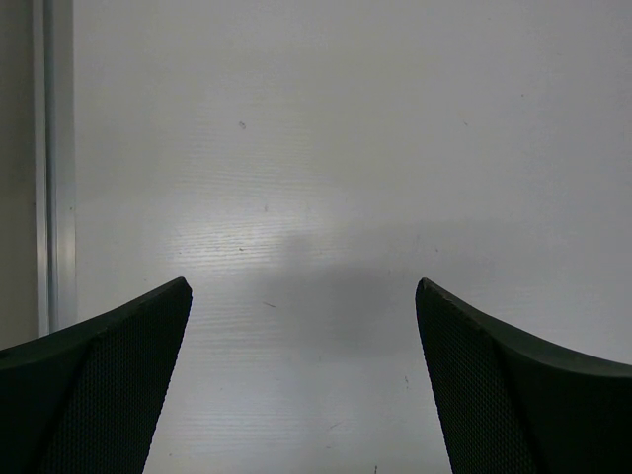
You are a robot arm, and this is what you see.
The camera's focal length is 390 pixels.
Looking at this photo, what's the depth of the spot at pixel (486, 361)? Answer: ~3.4 in
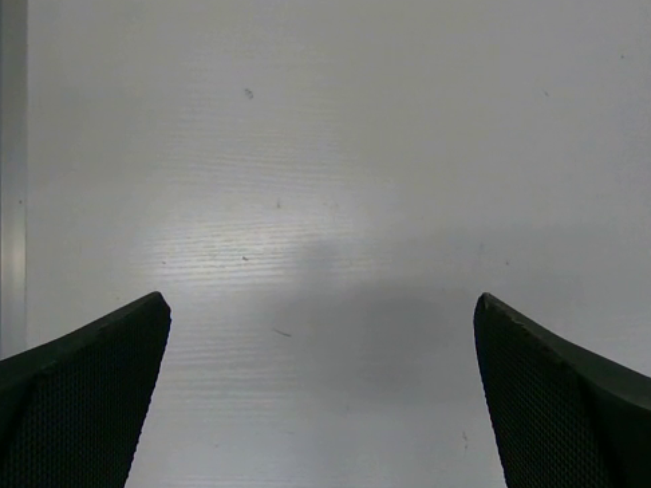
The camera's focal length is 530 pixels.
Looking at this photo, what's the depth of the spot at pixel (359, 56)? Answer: ~14.7 in
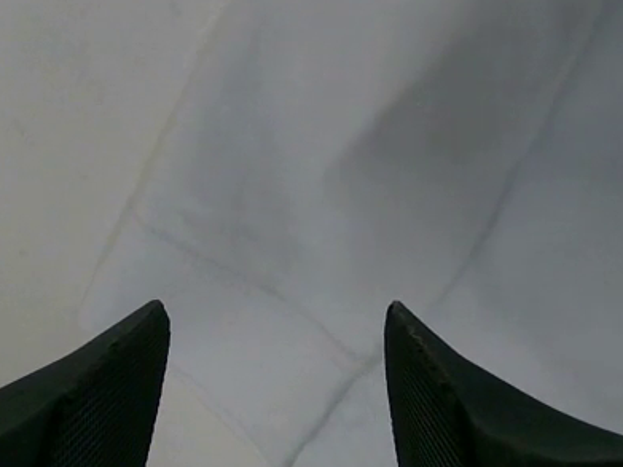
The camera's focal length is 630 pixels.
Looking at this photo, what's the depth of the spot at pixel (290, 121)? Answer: ~8.7 in
